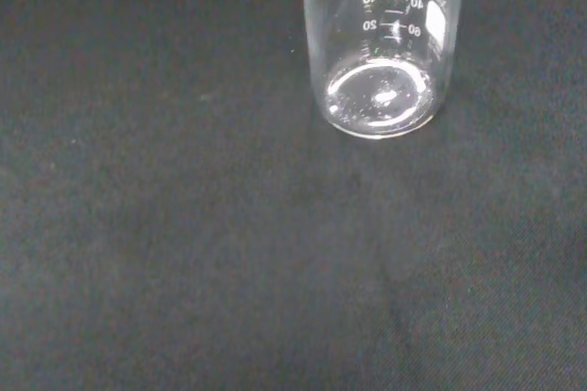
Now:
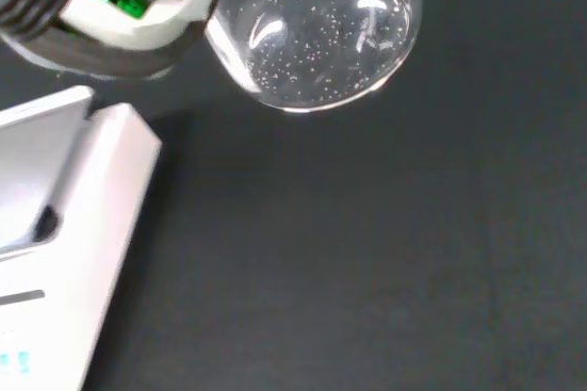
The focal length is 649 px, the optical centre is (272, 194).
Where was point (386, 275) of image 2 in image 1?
[184, 57]
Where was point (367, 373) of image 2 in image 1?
[163, 167]
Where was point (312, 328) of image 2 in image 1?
[80, 123]
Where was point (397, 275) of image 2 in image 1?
[200, 55]
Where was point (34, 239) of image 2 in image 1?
out of view
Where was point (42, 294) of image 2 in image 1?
out of view
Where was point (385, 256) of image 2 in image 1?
[181, 36]
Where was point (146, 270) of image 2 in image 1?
out of view
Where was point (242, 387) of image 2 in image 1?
out of view
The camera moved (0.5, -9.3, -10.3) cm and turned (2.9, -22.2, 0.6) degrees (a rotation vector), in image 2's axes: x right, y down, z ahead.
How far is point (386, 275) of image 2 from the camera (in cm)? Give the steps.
Match in image 1: (184, 57)
Lens distortion: small
With the camera's turn undone = (184, 57) rotated by (-2.9, 22.2, -0.6) degrees = (438, 88)
Disparity in y = 88 − 275 = -187 px
Pixels from centre = 88 − 194 = -106 px
Depth = (focal length × move down − pixels from centre × move ahead) ÷ disparity = (649 × (-9.3) − (-106) × (-10.3)) ÷ (-187) = (-6035.7 − 1091.8) ÷ (-187) = -7127.5 ÷ (-187) = 38.1 cm
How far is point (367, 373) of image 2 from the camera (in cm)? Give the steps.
Match in image 1: (163, 167)
Lens distortion: small
With the camera's turn undone = (163, 167) rotated by (-2.9, 22.2, -0.6) degrees = (418, 200)
Disparity in y = 200 − 373 = -173 px
Pixels from centre = 200 − 194 = 6 px
Depth = (focal length × move down − pixels from centre × move ahead) ÷ disparity = (649 × (-9.3) − 6 × (-10.3)) ÷ (-173) = (-6035.7 − (-61.8)) ÷ (-173) = -5973.9 ÷ (-173) = 34.5 cm
